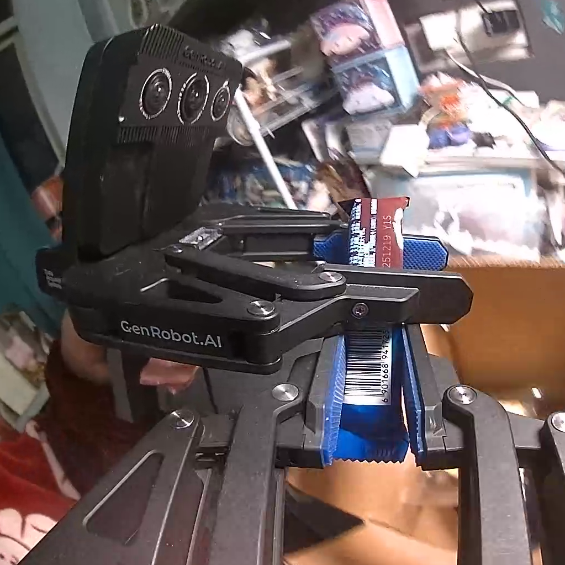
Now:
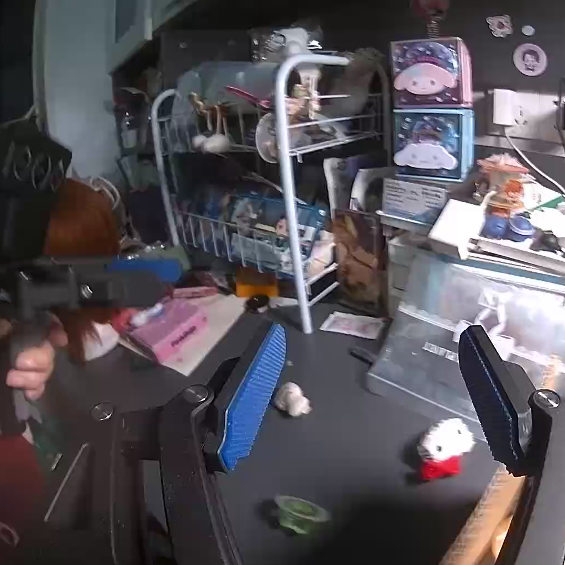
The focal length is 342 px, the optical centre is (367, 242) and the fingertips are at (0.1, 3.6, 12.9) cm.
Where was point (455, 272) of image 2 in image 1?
[416, 187]
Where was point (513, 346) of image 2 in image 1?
[473, 240]
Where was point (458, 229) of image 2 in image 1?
[401, 151]
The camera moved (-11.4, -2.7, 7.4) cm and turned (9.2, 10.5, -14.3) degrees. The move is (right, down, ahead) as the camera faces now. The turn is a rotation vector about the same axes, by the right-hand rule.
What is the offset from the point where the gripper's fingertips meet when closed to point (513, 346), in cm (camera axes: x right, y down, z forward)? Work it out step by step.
In image 1: (473, 240)
Lens distortion: too large to triangulate
Estimated depth ~ 32.9 cm
Right of the camera ~ 15.6 cm
Down from the camera ~ 11.1 cm
From the fingertips = (right, down, depth) - fingertips = (15.6, 11.1, 32.9) - (0.1, 3.6, 12.9) = (15.5, 7.5, 20.0) cm
Between the fingers? no
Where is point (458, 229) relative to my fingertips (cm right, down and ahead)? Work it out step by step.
In image 1: (401, 151)
Lens distortion: small
With the camera's turn undone = (401, 151) rotated by (-9.2, -10.5, 14.3) degrees = (353, 211)
Parallax in x = 353 - 458 = -105 px
Pixels from centre = 353 - 367 = -14 px
Depth = (focal length * move right - pixels from centre * move ahead) / parallax = (342 * (-11.4) - (-14) * 7.4) / (-105) = (-3898.8 - (-103.6)) / (-105) = -3795.2 / (-105) = 36.1 cm
Right of the camera ~ 9.8 cm
Down from the camera ~ -1.4 cm
From the fingertips = (right, down, depth) - fingertips = (9.8, -1.4, 36.1) - (0.1, 3.6, 12.9) = (9.7, -5.0, 23.2) cm
Between the fingers? no
